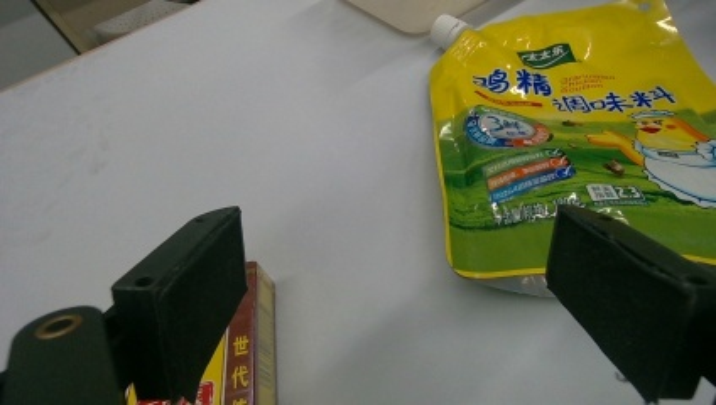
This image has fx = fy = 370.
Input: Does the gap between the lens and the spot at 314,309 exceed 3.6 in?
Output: Yep
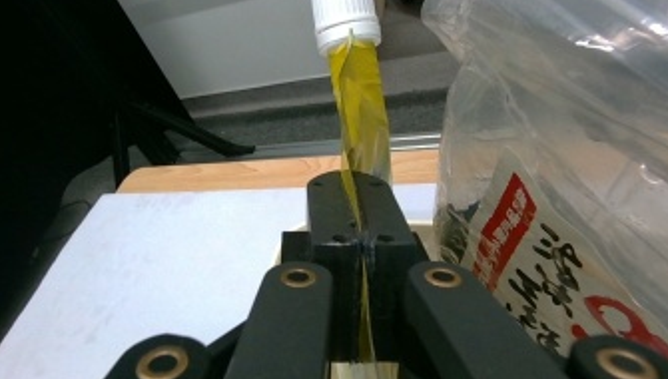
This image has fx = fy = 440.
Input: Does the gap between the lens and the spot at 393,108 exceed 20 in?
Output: Yep
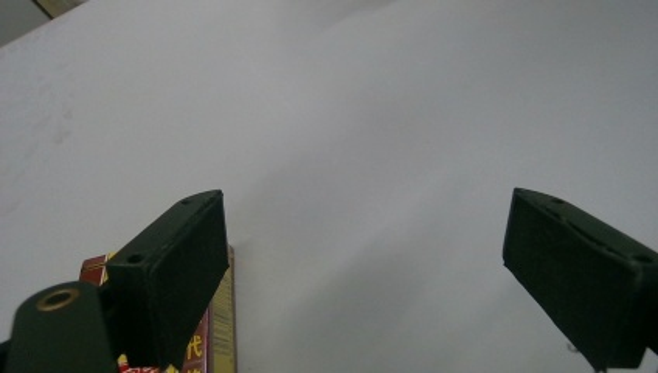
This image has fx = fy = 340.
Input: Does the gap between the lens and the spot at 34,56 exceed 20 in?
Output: Nope
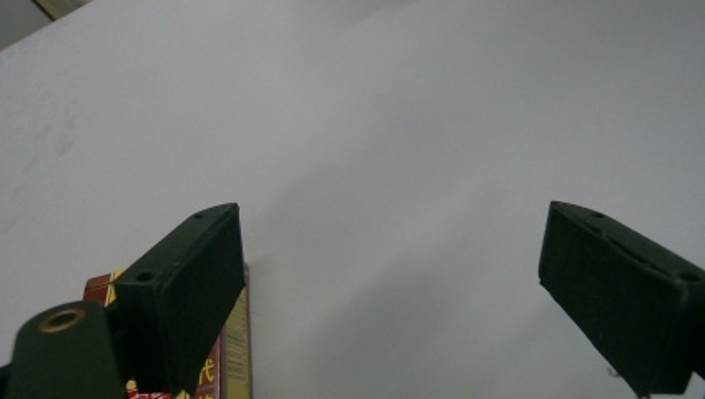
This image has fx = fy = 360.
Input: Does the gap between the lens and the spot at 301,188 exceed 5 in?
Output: Yep
